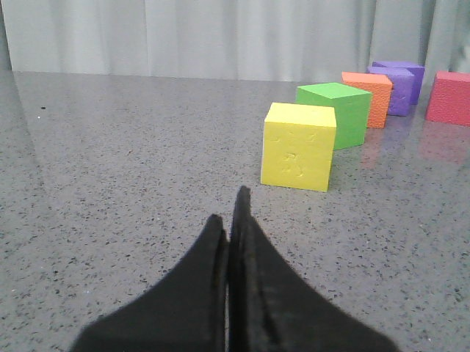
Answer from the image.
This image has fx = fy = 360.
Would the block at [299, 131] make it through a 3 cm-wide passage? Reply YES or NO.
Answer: NO
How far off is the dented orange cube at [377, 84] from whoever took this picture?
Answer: about 45.9 cm
